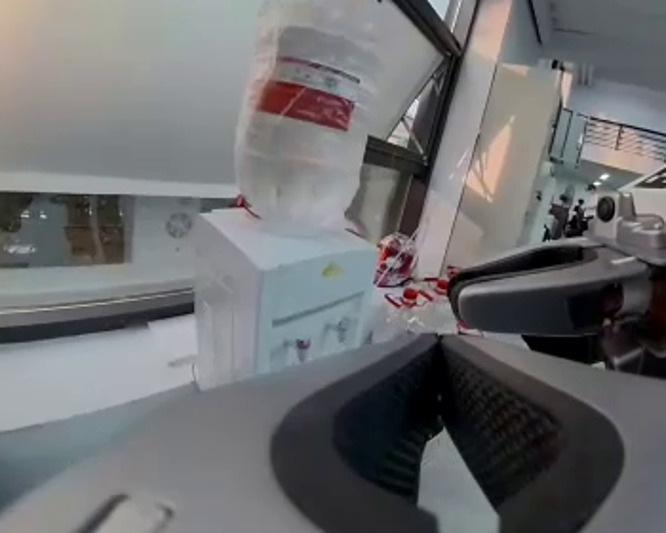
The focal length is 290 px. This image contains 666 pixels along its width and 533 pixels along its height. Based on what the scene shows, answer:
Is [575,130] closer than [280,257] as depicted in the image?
No

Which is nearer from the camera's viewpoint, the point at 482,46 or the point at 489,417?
the point at 489,417

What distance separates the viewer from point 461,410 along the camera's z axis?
9.0 cm

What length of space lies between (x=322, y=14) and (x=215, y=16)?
57.6cm

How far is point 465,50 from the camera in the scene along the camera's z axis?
1.378 meters

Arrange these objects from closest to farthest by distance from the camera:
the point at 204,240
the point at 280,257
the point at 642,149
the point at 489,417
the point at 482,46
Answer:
the point at 489,417 < the point at 280,257 < the point at 204,240 < the point at 482,46 < the point at 642,149

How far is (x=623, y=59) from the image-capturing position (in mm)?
1402

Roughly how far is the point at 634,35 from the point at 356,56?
3037mm

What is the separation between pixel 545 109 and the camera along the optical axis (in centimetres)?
112.1

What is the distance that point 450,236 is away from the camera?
1.687 m

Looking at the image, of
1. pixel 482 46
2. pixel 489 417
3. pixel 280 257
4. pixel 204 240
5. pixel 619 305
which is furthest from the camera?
pixel 482 46

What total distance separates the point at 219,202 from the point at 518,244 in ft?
4.987

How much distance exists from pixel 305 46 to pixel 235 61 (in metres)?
0.573

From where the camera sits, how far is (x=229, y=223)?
0.576m

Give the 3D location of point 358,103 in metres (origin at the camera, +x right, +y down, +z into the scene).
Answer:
(0.031, -0.285, 0.463)

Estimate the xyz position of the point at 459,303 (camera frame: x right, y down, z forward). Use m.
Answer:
(0.066, 0.022, 0.145)

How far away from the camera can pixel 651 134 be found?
3.001m

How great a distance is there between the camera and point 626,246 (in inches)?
4.22

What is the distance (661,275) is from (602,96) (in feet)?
23.273

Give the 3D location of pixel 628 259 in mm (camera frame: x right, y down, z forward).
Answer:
(150, 5, 99)

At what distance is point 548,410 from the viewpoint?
0.164ft

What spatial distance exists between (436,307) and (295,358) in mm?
816

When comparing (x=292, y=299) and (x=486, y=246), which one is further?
(x=486, y=246)
